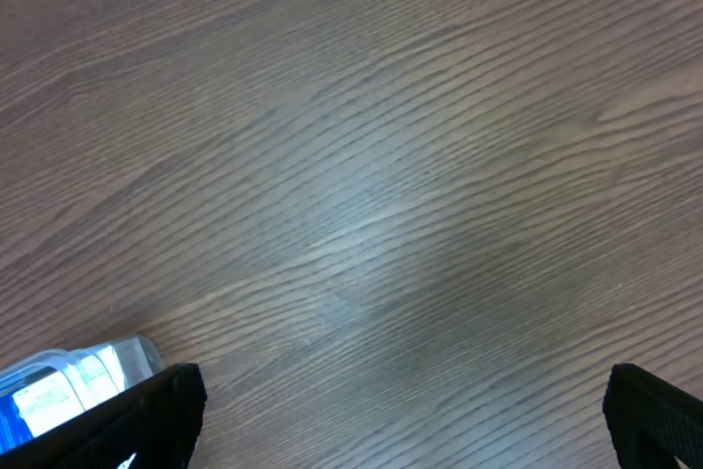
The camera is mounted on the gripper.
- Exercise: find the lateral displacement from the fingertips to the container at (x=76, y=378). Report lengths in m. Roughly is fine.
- 0.24 meters left
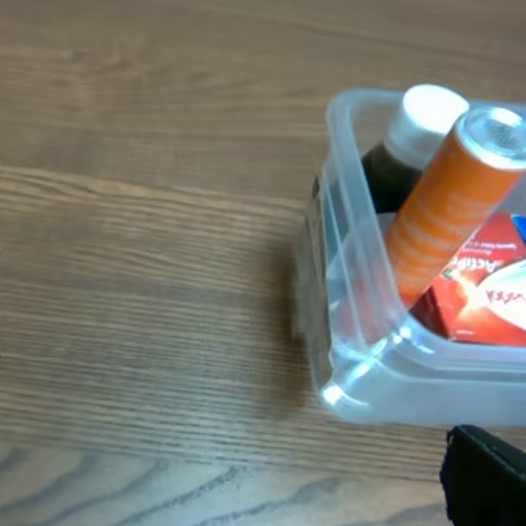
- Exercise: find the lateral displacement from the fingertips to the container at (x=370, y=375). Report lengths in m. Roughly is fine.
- 0.07 meters right
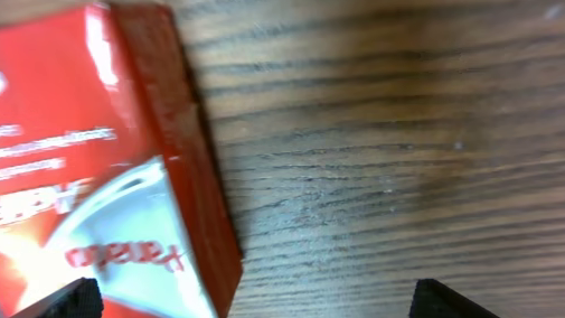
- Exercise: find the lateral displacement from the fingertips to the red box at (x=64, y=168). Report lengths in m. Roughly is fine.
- 0.05 meters left
